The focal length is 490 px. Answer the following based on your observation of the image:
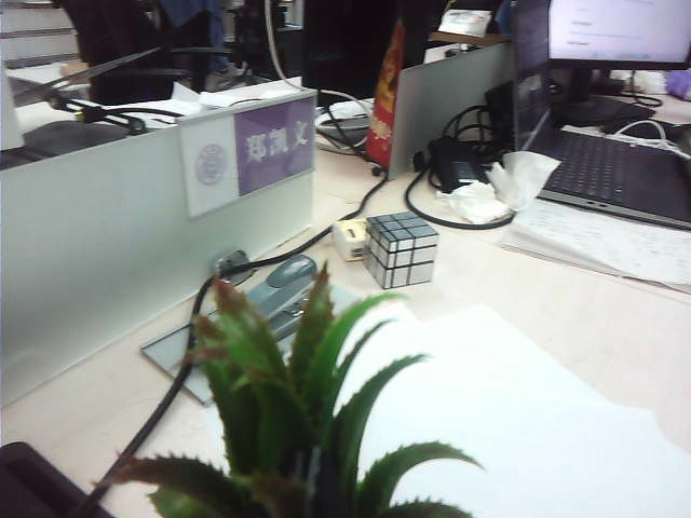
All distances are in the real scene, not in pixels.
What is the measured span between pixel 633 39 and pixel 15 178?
1249 mm

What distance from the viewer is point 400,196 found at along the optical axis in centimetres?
71.3

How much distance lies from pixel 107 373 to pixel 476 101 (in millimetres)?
782

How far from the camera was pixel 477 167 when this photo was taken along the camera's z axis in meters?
0.75

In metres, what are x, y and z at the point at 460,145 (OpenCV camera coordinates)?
(0.180, -0.196, 0.834)

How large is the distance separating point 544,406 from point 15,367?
1.276 ft

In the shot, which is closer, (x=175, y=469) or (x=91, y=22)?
(x=175, y=469)

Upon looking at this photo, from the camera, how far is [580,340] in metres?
0.45

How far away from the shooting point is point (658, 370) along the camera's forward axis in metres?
0.42

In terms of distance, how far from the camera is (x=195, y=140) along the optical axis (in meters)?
0.41

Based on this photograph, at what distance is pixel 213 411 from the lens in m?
0.35

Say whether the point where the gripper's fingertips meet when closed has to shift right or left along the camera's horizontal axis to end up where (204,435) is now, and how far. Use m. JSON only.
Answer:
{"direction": "left", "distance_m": 0.093}

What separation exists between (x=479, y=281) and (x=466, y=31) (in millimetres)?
768

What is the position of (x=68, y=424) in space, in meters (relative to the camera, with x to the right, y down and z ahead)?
(-0.197, 0.113, 0.338)

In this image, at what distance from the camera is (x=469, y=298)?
497 millimetres

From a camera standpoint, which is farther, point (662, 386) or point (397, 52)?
point (397, 52)

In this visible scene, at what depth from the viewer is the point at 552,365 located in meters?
0.42

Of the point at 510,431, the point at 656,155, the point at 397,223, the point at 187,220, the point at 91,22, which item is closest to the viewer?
the point at 510,431

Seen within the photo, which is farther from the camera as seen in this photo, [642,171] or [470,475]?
[642,171]

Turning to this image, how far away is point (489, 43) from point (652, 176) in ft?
1.47

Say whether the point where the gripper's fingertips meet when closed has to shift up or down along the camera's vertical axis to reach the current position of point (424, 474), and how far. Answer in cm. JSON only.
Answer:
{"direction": "down", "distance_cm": 10.1}

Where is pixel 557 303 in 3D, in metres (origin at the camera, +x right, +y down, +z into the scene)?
(0.206, 0.044, 0.499)

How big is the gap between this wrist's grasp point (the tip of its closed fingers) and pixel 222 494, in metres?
0.02

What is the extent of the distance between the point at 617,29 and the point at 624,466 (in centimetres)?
105.4

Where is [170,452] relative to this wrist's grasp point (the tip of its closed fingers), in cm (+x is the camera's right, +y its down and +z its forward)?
(-11.2, 8.8, 22.8)

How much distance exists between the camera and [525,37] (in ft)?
2.35

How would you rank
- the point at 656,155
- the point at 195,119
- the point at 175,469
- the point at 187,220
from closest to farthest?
the point at 175,469 → the point at 195,119 → the point at 187,220 → the point at 656,155
